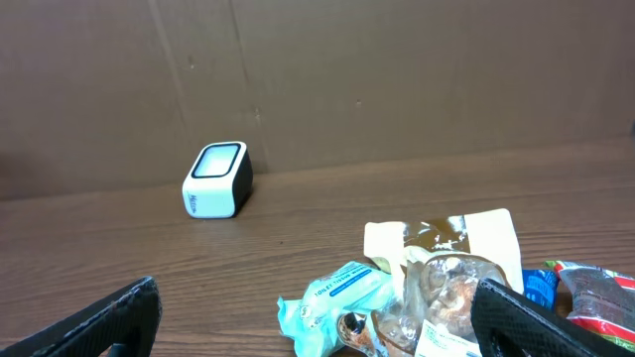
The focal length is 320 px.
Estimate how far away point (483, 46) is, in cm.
52.7
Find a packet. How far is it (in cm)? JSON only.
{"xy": [353, 289], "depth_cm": 29.0}
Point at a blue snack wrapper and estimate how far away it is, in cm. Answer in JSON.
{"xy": [541, 281], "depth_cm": 26.7}
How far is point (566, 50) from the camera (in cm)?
51.7
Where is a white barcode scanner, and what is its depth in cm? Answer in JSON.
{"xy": [216, 183], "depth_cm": 50.1}
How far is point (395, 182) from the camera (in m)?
0.538
